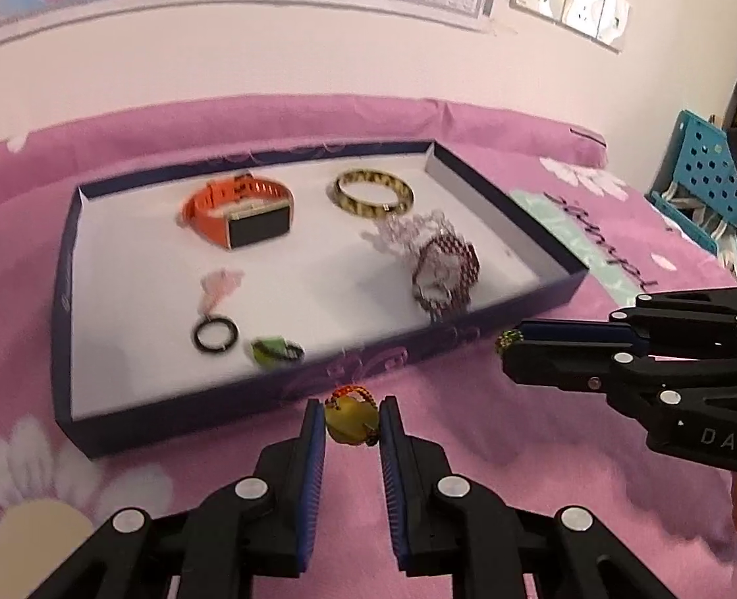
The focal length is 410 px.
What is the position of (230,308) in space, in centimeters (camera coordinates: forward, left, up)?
(20.0, 7.1, -0.5)

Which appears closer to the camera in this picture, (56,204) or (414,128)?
(56,204)

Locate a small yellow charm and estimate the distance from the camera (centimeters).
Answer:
(349, 425), 11.8 centimeters

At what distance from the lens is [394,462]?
8.8 cm

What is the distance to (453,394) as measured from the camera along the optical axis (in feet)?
0.620

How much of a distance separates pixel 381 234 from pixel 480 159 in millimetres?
187

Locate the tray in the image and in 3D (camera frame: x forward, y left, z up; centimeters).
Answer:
(186, 410), at (13.6, 6.7, -4.1)

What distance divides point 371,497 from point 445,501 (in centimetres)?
8.2

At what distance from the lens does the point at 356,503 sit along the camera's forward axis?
5.61 inches

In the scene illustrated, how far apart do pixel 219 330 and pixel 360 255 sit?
10.1 cm

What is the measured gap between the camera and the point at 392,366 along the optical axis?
18.5cm

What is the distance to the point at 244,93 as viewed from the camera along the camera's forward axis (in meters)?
0.331

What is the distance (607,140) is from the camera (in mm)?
587

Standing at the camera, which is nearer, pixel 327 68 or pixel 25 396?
pixel 25 396

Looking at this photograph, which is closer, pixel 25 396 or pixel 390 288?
pixel 25 396

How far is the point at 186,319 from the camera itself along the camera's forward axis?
0.189 meters

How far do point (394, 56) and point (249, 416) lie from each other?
14.68 inches

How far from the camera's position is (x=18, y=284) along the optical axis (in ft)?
0.577

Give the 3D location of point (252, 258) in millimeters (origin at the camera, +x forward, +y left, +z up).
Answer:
(231, 68, 24)
